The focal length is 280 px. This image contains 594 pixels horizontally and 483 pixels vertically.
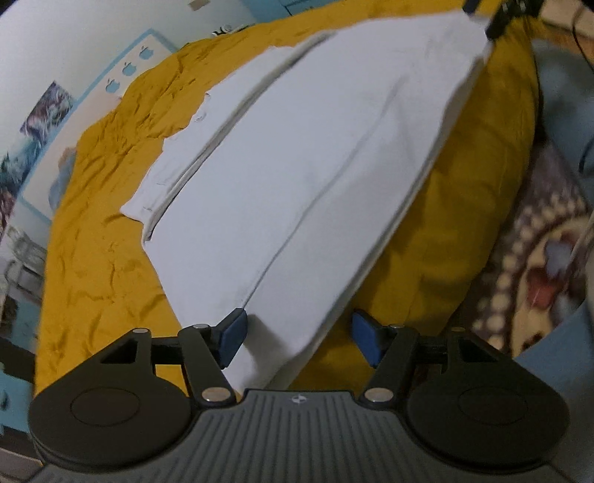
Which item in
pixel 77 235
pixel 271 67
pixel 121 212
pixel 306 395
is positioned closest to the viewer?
pixel 306 395

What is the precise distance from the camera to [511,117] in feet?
0.583

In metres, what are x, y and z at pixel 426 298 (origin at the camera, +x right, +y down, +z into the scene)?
(0.081, 0.031, 0.160)

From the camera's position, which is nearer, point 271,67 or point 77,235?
point 271,67

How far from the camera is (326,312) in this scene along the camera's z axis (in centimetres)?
13.9

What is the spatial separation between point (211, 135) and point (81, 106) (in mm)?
1797

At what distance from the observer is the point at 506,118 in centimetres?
17.7

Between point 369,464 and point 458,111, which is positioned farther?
point 458,111

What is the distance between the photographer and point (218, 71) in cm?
70.9

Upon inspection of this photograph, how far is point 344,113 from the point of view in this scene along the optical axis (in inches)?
7.99

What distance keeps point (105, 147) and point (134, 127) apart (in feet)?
0.784

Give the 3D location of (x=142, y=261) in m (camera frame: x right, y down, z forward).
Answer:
(-0.209, 0.016, 0.332)

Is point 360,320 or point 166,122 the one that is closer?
point 360,320

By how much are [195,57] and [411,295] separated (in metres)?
1.580

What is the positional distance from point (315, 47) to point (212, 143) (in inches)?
10.10

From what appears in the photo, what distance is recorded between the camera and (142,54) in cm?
136.5

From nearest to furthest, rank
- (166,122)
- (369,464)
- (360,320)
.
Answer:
(369,464)
(360,320)
(166,122)

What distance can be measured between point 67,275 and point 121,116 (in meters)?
1.005

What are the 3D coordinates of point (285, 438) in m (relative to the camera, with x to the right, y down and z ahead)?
(-0.003, 0.040, 0.049)

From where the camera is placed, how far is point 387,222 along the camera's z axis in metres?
0.150

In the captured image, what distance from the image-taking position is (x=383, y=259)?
156 millimetres

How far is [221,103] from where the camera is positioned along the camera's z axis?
1.597ft

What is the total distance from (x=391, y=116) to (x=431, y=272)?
0.364 feet
